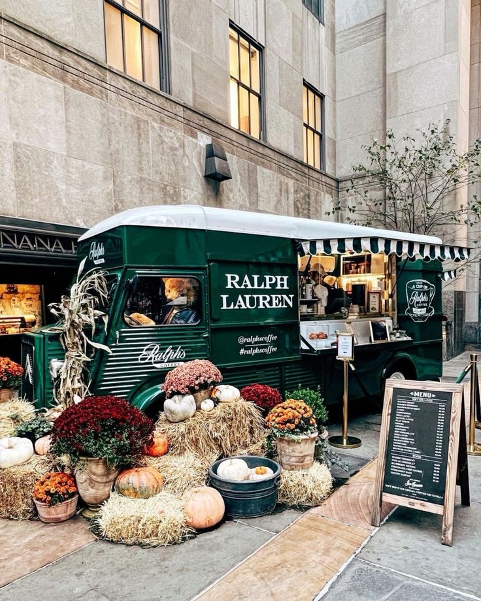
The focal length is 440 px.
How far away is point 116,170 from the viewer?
871 centimetres

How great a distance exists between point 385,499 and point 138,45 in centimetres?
966

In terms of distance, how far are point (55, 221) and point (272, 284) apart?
413 centimetres

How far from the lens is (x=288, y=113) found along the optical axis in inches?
526

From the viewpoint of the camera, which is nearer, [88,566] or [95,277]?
[88,566]

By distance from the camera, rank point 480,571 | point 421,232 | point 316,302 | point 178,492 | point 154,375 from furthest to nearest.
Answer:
point 421,232 → point 316,302 → point 154,375 → point 178,492 → point 480,571

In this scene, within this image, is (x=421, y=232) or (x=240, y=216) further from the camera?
(x=421, y=232)

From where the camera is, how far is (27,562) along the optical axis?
3.51 meters

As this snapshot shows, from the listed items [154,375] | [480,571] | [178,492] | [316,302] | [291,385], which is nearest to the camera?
[480,571]

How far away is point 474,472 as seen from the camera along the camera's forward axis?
17.3 ft

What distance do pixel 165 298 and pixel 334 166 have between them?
41.0ft

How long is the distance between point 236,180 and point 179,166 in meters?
2.01

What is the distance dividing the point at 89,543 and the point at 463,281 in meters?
14.3

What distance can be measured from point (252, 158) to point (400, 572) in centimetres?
1058

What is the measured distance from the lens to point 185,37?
32.9 feet

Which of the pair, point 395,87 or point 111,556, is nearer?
point 111,556

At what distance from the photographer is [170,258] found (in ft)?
17.8

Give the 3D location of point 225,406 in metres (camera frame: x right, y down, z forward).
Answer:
(-0.18, 1.24, 5.15)

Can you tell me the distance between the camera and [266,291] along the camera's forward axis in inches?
250

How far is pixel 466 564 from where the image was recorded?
3389 millimetres

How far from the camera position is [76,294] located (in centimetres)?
527

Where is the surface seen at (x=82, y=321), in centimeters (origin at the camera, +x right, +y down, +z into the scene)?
(-184, 25, 511)

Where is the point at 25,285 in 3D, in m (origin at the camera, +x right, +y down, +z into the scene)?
(-4.05, -0.29, 8.25)
